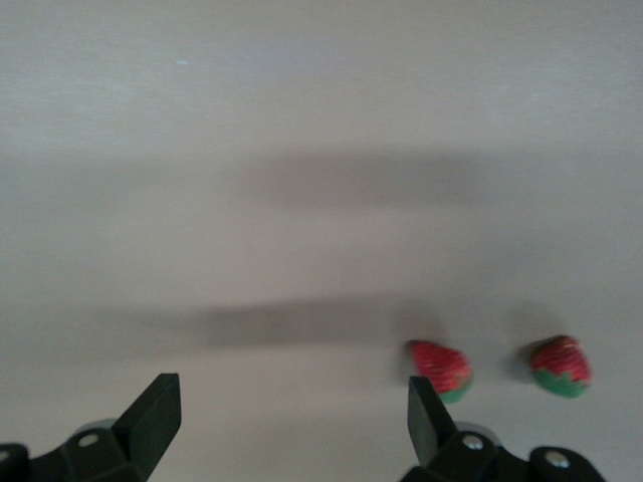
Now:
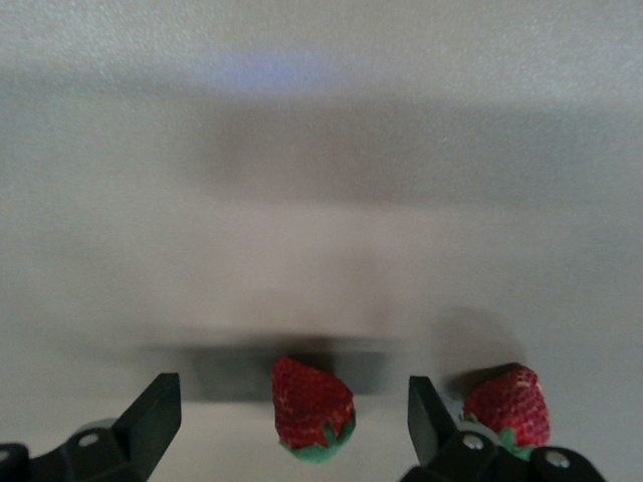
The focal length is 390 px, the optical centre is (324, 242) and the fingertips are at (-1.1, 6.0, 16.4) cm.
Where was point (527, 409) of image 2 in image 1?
[576, 359]
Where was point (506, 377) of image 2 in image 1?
[557, 343]
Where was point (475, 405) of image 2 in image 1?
[540, 361]
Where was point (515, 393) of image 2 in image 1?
[565, 351]
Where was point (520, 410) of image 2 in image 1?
[571, 360]
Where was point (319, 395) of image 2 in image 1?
[449, 360]
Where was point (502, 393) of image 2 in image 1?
[557, 351]
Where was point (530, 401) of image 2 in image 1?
[577, 354]
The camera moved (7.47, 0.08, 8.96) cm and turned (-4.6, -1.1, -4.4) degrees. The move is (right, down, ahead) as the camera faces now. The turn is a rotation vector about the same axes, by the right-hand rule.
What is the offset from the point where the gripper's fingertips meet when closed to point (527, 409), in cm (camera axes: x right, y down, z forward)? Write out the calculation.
Match in image 1: (576, 359)
Lens distortion: small
With the camera's turn undone = (576, 359) rotated by (4.6, 1.1, 4.4) degrees = (572, 346)
Parallax in y = 346 - 409 = -63 px
Pixels from centre = 346 - 242 = 104 px
Depth = (focal length · move down - pixels from centre · move ahead) / parallax = (390 · 0.08 - 104 · 8.96) / (-63) = (31.2 - 931.84) / (-63) = -900.64 / (-63) = 14.3 cm
Right of the camera ≈ 7.6 cm
Down from the camera ≈ 6.2 cm
From the fingertips = (right, down, depth) - fingertips = (7.6, 6.2, 14.3) - (-1.1, 6.0, 16.4) = (8.7, 0.2, -2.1) cm
Is that point where the fingertips would close? no
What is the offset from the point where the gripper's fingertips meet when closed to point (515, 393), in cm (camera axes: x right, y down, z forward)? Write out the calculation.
Match in image 1: (565, 351)
Lens distortion: small
With the camera's turn undone = (565, 351) rotated by (4.6, 1.1, 4.4) degrees = (562, 337)
Parallax in y = 337 - 393 = -56 px
Pixels from centre = 337 - 242 = 95 px
Depth = (focal length · move down - pixels from centre · move ahead) / parallax = (390 · 0.08 - 95 · 8.96) / (-56) = (31.2 - 851.2) / (-56) = -820 / (-56) = 14.6 cm
Right of the camera ≈ 7.3 cm
Down from the camera ≈ 5.7 cm
From the fingertips = (right, down, depth) - fingertips = (7.3, 5.7, 14.6) - (-1.1, 6.0, 16.4) = (8.4, -0.3, -1.8) cm
Is that point where the fingertips would close? no
